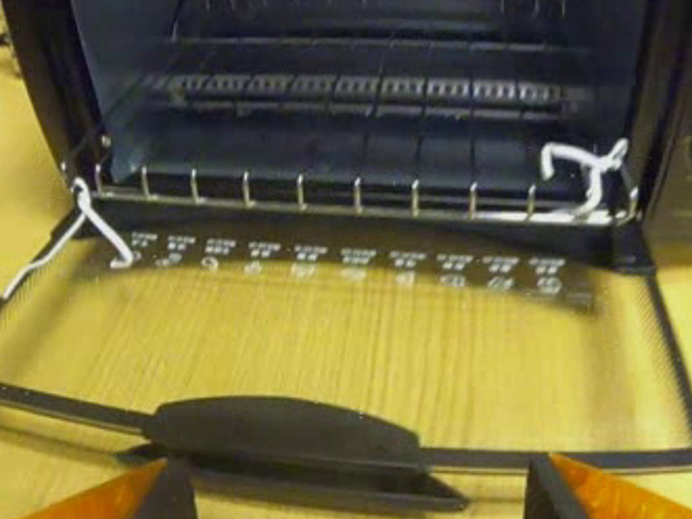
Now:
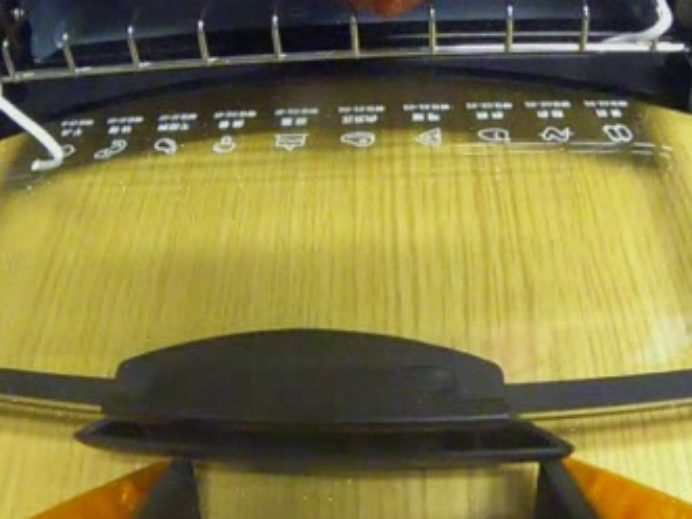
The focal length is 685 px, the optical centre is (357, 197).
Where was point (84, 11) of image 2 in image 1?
[156, 143]
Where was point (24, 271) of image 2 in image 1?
[88, 340]
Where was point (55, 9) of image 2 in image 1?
[134, 139]
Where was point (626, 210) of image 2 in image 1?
[558, 344]
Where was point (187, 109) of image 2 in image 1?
[228, 237]
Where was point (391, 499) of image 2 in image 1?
out of view
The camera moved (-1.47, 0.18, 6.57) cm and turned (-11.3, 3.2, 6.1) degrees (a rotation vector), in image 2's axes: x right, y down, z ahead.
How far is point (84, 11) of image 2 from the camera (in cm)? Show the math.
Match in image 1: (156, 143)
Lens distortion: too large to triangulate
Estimated depth: about 25.4 cm
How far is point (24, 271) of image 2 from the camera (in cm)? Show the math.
Match in image 1: (88, 340)
Lens distortion: too large to triangulate
Estimated depth: about 20.5 cm
